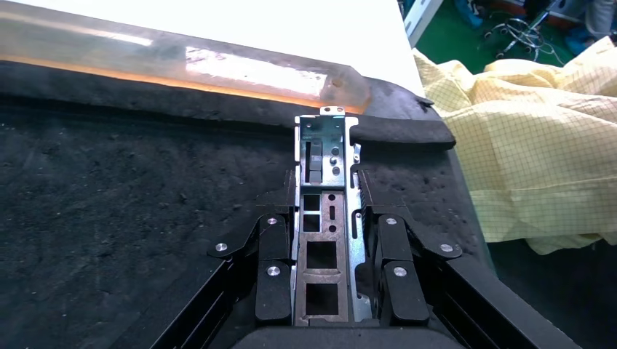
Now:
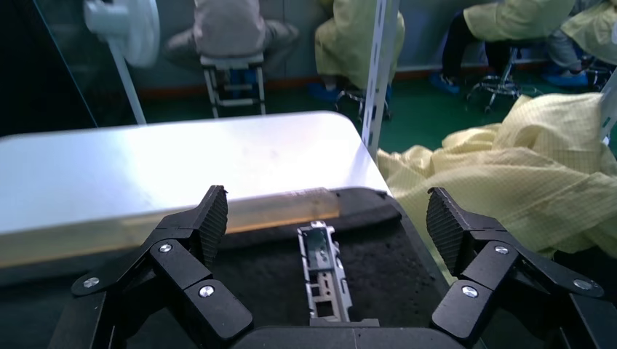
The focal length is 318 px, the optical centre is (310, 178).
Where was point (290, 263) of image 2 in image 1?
[279, 168]
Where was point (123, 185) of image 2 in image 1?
out of view
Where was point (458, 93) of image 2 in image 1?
[479, 27]
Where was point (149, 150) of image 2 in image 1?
out of view
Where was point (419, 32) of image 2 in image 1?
out of view
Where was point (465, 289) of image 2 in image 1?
on the gripper
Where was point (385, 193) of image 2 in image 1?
[429, 104]
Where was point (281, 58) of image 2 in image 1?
out of view
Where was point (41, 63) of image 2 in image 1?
out of view
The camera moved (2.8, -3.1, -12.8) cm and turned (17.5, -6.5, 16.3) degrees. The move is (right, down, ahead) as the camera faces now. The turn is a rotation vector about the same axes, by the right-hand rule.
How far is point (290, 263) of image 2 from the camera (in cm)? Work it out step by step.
Match in image 1: (279, 168)
Lens distortion: small
Corrected for the turn = (279, 168) rotated by (-17.5, 6.5, -16.3) degrees = (327, 270)
Disparity in x = 327 - 290 = 37 px
Pixels from centre = 327 - 310 = 17 px
Depth = (focal length * move right - pixels from centre * move ahead) / disparity = (318 * 2.8 - 17 * (-12.8)) / 37 = (890.4 - (-217.6)) / 37 = 1108 / 37 = 29.9 cm
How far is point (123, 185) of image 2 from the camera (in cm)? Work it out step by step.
Match in image 1: out of view, so can't triangulate
Depth by eye ~ 40.4 cm
